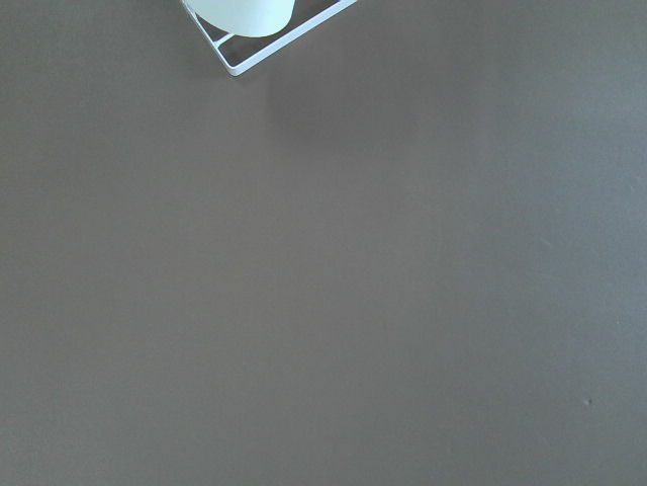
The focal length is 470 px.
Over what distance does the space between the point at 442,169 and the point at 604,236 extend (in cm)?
15.2

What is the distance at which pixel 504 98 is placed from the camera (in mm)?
407

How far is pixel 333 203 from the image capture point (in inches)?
15.40

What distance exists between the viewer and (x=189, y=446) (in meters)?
0.370

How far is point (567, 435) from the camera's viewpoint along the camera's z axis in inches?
15.25

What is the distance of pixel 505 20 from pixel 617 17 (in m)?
0.104

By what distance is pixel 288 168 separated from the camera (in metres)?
0.391

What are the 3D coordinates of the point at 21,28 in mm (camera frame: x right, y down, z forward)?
(-250, -179, 386)

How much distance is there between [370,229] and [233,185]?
4.69 inches

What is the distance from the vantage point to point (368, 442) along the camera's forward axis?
0.378m

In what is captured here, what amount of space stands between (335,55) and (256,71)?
68 mm

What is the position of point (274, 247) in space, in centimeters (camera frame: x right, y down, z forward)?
(-4.1, 0.1, 38.6)

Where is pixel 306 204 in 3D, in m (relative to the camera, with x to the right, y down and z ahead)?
(-0.014, -0.035, 0.390)

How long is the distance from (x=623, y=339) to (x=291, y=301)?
0.926ft

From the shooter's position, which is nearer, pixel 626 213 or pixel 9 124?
pixel 9 124

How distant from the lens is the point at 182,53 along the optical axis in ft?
1.288

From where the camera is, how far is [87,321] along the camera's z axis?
0.372m

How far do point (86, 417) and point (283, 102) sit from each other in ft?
0.975

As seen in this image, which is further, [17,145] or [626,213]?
[626,213]

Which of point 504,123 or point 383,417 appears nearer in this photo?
point 383,417

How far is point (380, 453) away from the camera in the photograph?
378 millimetres
